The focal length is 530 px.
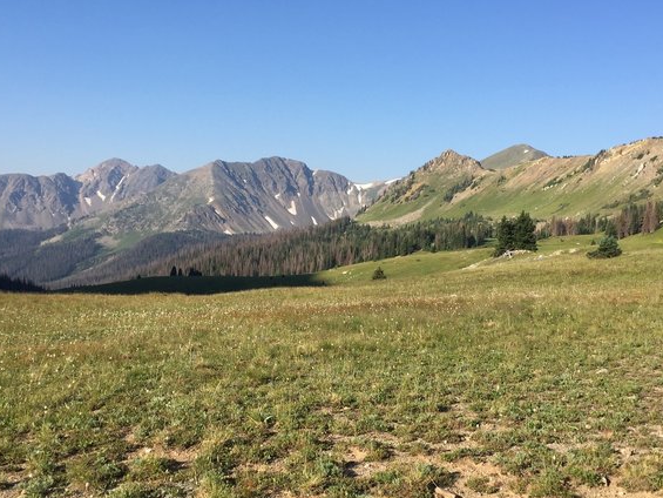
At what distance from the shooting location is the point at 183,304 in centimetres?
5012

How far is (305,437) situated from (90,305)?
144 feet

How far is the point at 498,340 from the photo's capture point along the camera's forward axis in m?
23.8

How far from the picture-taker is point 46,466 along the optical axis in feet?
36.7

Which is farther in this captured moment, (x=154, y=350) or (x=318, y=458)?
(x=154, y=350)

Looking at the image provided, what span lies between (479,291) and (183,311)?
25717 millimetres

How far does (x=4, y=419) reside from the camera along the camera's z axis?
13.9 m

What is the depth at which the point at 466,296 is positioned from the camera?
1606 inches

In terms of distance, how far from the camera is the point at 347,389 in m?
16.5

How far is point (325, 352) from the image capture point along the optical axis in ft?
71.6

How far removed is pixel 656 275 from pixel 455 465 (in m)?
45.7

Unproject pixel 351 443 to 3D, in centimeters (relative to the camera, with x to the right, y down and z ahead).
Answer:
(47, 458, 1228)

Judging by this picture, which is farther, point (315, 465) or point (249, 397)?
point (249, 397)

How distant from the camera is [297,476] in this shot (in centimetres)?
1057

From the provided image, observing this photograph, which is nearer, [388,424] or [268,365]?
[388,424]

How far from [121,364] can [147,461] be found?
9.67 meters

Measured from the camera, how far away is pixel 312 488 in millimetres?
10080

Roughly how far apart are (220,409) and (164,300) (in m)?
45.2

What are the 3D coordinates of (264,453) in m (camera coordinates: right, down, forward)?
(-1.48, 4.57, 11.67)

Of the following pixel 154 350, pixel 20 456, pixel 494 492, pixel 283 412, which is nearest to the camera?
pixel 494 492

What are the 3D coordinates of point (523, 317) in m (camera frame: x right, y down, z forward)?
(10.91, 3.93, 29.44)

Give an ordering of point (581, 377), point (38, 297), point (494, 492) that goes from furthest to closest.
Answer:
point (38, 297)
point (581, 377)
point (494, 492)

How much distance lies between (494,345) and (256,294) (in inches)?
1608
